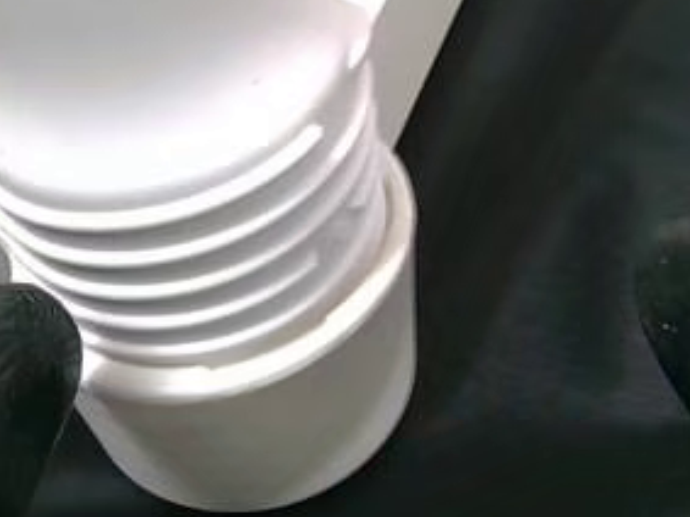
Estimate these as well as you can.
In this image, the depth of the spot at pixel column 347, row 432 is roughly 0.15 m.
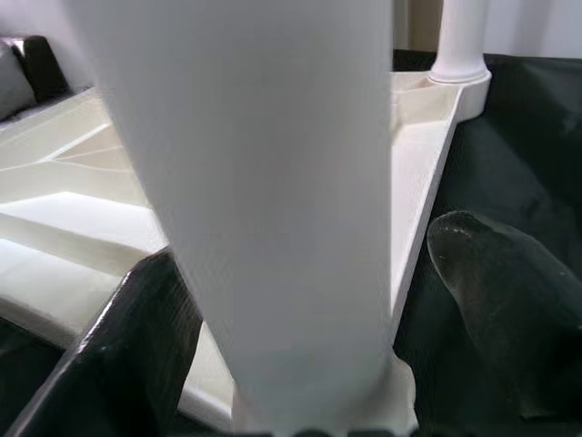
In this image, the depth of the spot at pixel column 168, row 269 is roughly 0.07 m.
